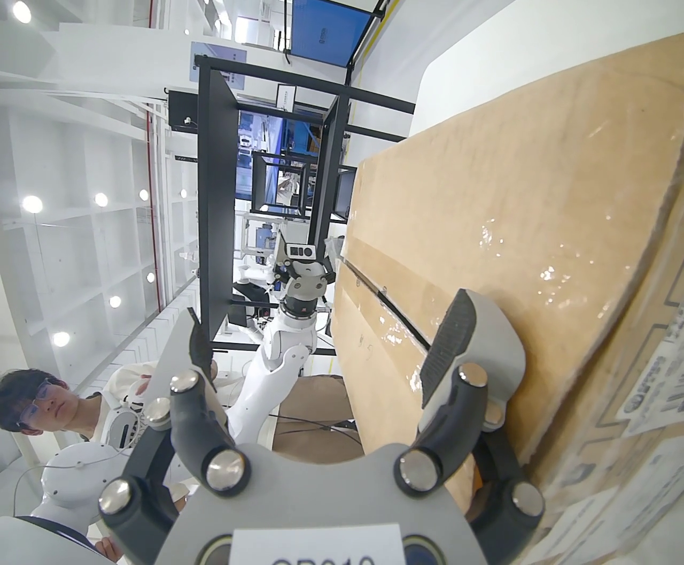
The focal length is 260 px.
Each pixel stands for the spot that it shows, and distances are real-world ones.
The distance of pixel <493, 270> from pixel <178, 79> is about 438 cm.
A straight line from pixel <518, 241> to pixel <416, 175> would be 10 cm long.
The estimated depth of pixel <493, 270> from the camera is 9 cm.
Subtracting the depth of pixel <455, 313> from that of pixel <416, 175> gives 7 cm.
The camera depth at pixel <178, 79> is 307 cm.
